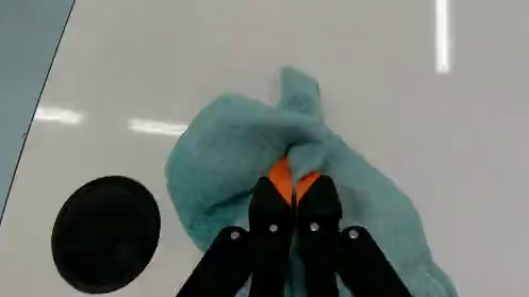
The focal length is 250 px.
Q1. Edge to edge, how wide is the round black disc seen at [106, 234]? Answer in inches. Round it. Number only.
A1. 4

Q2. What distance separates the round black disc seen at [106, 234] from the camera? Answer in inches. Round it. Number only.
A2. 8

